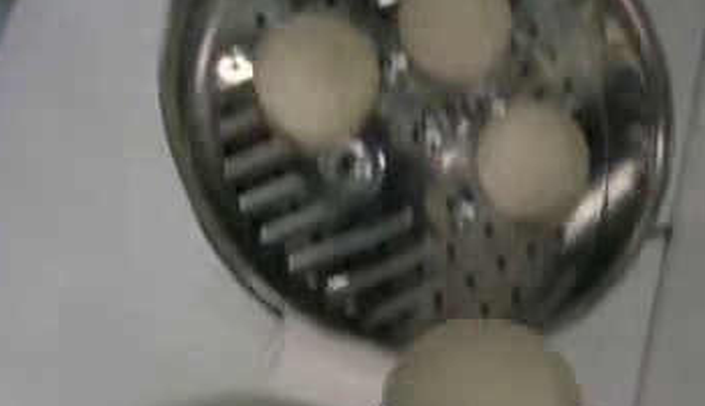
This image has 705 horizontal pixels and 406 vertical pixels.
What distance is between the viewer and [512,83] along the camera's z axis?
17.82 inches

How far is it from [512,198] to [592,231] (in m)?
0.056

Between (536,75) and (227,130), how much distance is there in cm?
21.0

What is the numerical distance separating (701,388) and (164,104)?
1.503ft

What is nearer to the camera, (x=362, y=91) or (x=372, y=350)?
(x=372, y=350)

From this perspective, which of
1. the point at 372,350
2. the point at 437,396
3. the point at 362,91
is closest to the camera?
the point at 437,396

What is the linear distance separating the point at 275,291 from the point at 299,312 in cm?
1.6

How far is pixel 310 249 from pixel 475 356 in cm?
20.0

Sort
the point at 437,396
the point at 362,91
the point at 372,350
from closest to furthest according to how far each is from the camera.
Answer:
1. the point at 437,396
2. the point at 372,350
3. the point at 362,91

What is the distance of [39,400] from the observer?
0.509m

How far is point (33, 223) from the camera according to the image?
53.7cm

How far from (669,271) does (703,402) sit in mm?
142

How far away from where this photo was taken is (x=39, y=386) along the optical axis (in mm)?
511

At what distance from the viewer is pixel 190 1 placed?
0.370 metres

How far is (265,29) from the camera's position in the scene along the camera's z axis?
43.9 cm

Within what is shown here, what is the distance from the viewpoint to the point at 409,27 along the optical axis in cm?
43.1

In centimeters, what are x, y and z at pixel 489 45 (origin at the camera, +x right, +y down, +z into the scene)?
(8.7, -9.9, 42.0)

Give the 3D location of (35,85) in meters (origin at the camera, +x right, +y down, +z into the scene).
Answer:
(-0.240, -0.087, 0.561)

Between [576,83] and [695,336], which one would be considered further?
[695,336]

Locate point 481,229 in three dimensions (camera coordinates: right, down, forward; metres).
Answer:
(0.086, 0.018, 0.435)

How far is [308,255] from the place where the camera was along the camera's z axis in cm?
41.3

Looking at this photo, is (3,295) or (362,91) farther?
(3,295)

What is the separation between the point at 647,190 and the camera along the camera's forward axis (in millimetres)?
370
